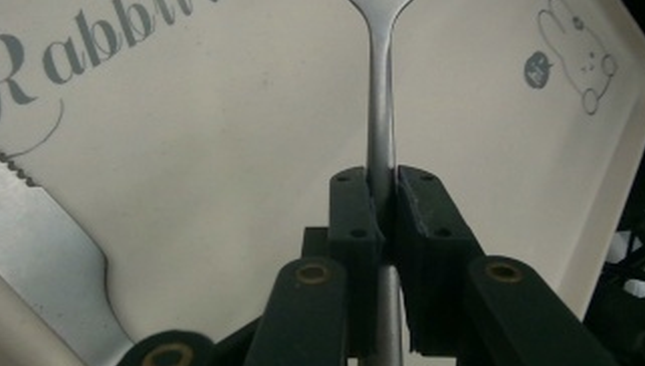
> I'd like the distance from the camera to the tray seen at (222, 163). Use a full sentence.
Relative to the camera, the tray seen at (222, 163) sits at a depth of 152 mm.
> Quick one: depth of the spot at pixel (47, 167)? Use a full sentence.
The distance from the camera to the spot at pixel (47, 167) is 128 mm.
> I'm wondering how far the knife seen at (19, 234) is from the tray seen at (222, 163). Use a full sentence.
In the real scene, the tray seen at (222, 163) and the knife seen at (19, 234) are separated by 60 mm, point to point.
